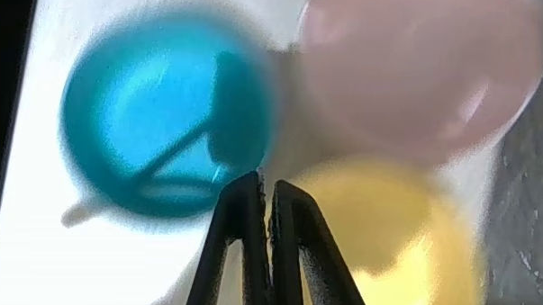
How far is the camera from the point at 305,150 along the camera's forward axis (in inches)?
13.25

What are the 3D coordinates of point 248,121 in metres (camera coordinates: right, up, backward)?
(-0.012, 0.016, -0.304)

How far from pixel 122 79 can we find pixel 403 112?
15.1 cm

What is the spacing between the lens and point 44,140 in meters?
0.34

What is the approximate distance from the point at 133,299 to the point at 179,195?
0.08 meters

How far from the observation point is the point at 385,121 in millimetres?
319

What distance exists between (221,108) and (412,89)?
0.10 m

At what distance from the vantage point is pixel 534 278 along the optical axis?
13.53 inches

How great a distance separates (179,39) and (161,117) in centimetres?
4.3

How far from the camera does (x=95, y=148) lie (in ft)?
1.01

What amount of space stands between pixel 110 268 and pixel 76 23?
0.14 meters

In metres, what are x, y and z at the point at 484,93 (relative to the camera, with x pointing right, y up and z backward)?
(0.108, 0.029, -0.319)

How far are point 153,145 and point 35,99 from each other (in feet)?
0.28

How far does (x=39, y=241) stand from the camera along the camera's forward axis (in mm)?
340

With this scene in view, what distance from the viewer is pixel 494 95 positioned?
316mm

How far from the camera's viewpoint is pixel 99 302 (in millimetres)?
338

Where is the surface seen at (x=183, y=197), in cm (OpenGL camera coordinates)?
(-4.7, -2.4, -30.8)

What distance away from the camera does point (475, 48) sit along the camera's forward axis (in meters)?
0.33
